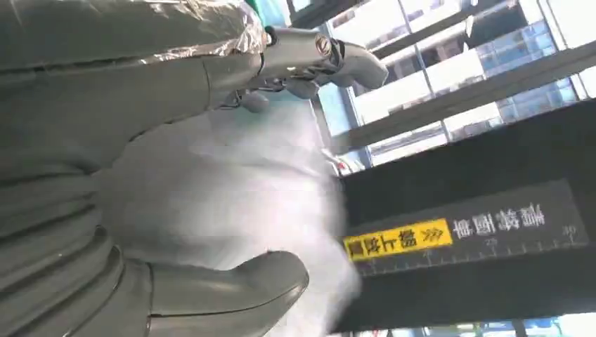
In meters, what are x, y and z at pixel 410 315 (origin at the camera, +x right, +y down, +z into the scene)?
(0.101, 0.130, 0.271)

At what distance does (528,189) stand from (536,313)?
0.309 ft

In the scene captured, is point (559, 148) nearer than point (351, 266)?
Yes

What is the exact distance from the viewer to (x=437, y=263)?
25.9 cm

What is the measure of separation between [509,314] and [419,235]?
8.6 cm

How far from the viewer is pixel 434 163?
257mm

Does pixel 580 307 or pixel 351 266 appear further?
pixel 351 266

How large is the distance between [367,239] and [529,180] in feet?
0.447

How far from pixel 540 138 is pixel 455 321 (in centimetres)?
16.0

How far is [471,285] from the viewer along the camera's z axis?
0.247 meters

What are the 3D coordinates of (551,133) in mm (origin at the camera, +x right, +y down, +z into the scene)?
(184, -27, 219)

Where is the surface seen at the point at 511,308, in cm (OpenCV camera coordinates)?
(16.6, 10.8, 23.5)

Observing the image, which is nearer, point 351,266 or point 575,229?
point 575,229

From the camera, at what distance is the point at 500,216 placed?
23.6cm

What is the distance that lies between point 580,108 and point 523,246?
106 mm

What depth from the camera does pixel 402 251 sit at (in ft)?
0.892

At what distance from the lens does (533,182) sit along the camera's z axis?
8.85 inches

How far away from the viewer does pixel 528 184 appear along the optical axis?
22.6 centimetres

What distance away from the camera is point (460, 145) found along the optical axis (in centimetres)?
24.7

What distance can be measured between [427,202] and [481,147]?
61 millimetres

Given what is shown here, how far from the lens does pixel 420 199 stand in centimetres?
26.3
